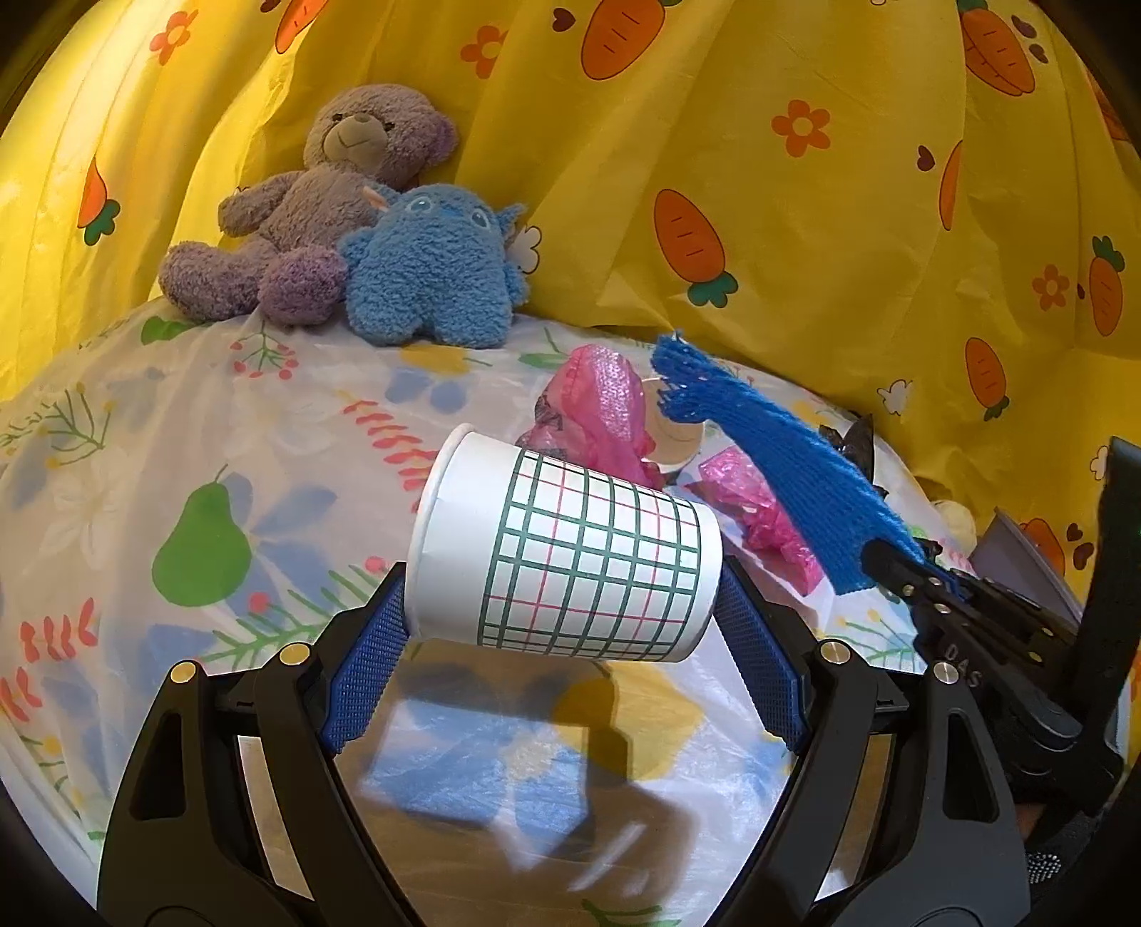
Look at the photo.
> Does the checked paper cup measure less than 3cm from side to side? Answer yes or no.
no
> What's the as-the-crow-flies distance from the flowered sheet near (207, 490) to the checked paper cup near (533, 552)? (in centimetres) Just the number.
20.9
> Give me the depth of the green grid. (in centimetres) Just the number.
9.9
